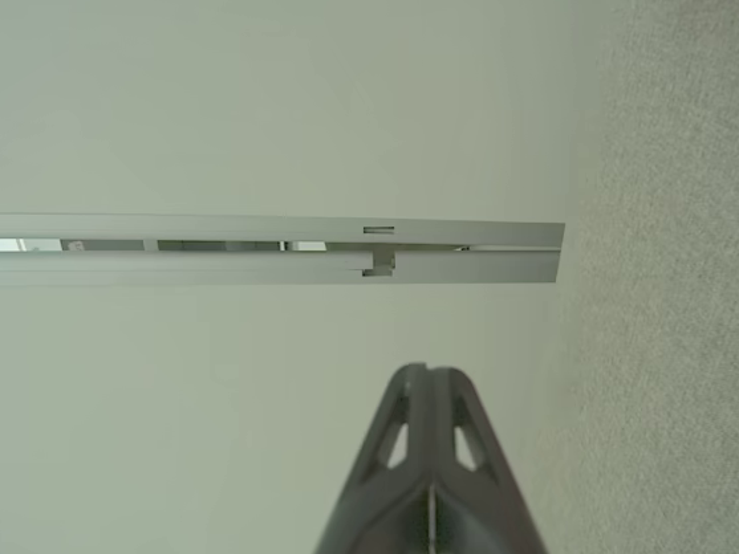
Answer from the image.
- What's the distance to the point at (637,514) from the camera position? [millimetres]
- Somewhere near 279 millimetres.
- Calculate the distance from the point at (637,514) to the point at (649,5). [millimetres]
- Somewhere around 228 millimetres.
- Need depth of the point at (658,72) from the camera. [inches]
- I'd say 10.9 inches.
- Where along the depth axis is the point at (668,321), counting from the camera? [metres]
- Close to 0.259 metres.
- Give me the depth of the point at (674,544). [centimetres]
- The point at (674,544) sits about 24.6 centimetres away.
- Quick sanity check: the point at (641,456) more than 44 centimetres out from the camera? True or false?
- false
